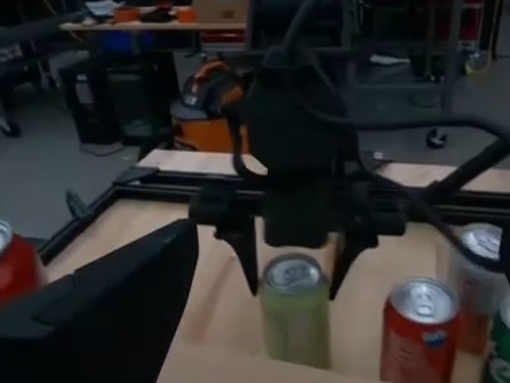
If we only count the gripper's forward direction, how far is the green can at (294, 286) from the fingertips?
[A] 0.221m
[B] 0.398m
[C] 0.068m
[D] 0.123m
A

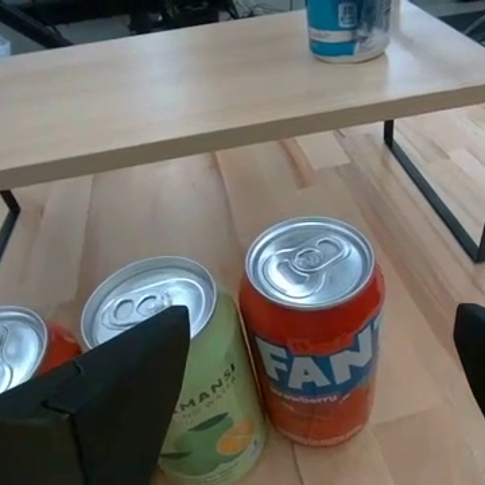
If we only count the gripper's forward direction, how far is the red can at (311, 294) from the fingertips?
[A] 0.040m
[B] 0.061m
B

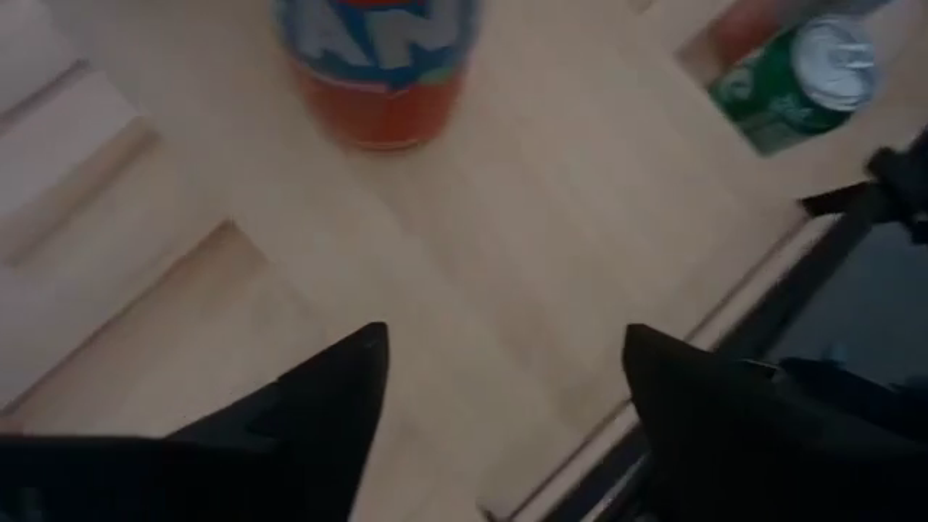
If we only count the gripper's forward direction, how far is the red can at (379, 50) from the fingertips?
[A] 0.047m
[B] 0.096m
A

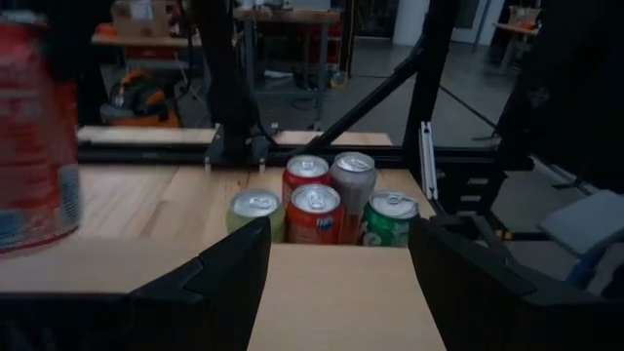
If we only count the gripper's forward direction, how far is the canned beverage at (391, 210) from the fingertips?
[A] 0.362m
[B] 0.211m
B

